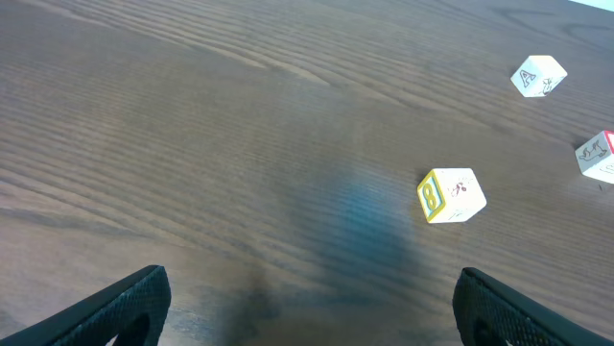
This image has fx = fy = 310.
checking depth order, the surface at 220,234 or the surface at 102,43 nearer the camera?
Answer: surface at 220,234
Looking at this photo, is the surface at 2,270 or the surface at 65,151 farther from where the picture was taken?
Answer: surface at 65,151
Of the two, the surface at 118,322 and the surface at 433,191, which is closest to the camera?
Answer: surface at 118,322
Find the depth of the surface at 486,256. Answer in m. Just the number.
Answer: 0.219
